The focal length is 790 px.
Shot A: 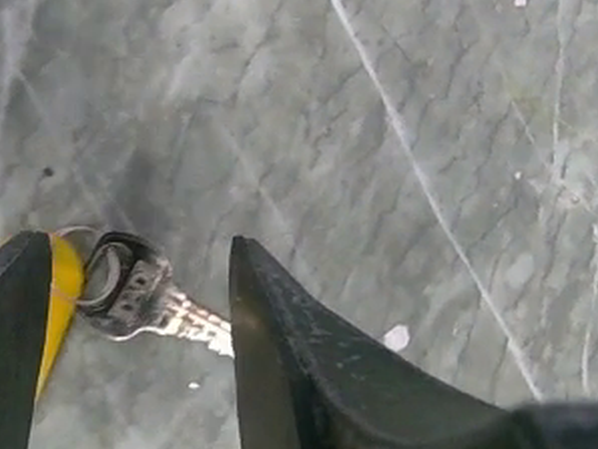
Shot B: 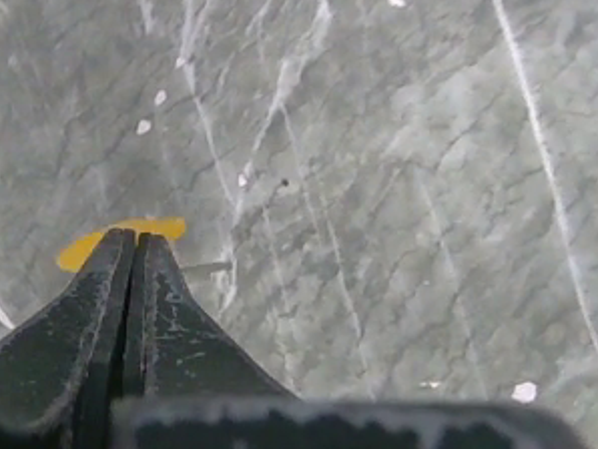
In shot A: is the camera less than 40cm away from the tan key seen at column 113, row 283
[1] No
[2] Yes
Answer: [2] Yes
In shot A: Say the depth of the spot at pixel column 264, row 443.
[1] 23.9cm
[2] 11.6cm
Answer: [2] 11.6cm
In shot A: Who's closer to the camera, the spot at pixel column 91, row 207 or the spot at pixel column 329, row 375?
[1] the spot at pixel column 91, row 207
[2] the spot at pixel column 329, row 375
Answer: [2] the spot at pixel column 329, row 375
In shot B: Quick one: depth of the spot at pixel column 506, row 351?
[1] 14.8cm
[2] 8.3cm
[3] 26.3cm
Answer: [3] 26.3cm
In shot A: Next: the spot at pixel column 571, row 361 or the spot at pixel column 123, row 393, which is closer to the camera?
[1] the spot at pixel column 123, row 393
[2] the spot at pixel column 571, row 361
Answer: [1] the spot at pixel column 123, row 393
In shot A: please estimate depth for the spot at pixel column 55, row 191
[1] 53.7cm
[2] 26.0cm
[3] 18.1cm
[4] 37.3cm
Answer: [3] 18.1cm
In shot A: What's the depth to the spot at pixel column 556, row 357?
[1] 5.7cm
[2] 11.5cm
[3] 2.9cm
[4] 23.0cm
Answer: [4] 23.0cm
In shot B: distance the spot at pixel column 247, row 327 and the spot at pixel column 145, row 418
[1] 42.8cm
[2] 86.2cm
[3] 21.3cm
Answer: [3] 21.3cm
